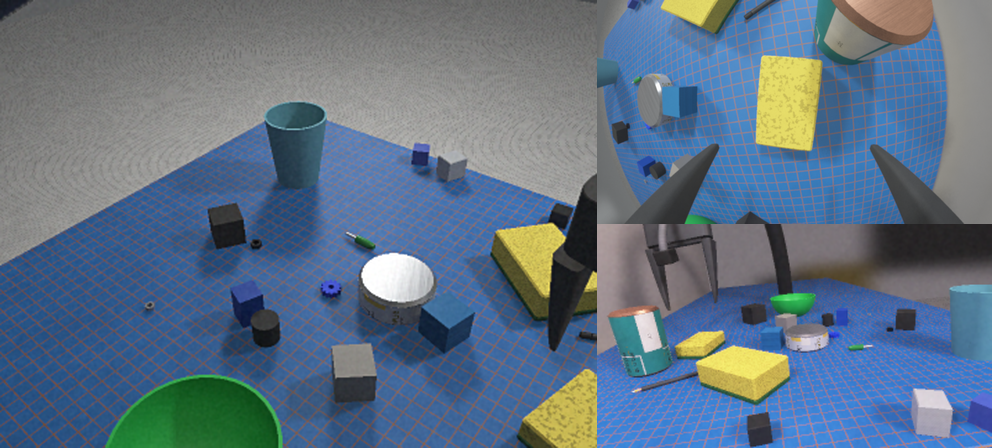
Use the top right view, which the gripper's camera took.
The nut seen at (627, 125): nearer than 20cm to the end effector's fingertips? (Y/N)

N.

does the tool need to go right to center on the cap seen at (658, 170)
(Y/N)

N.

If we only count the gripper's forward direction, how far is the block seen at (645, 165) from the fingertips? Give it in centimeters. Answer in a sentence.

In the pointing direction, the distance still to close between the jaws and the block seen at (645, 165) is 6.2cm.

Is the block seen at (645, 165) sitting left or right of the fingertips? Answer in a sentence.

For alignment with the block seen at (645, 165), the direction of travel is left.

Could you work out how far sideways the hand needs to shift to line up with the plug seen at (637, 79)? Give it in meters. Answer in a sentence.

The sideways correction needed to align the end effector with the plug seen at (637, 79) is 0.307m to the left.

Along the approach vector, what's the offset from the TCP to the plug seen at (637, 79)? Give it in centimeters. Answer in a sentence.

Along the gripper's pointing direction, the plug seen at (637, 79) lies ahead of the fingertips by 12.0cm.

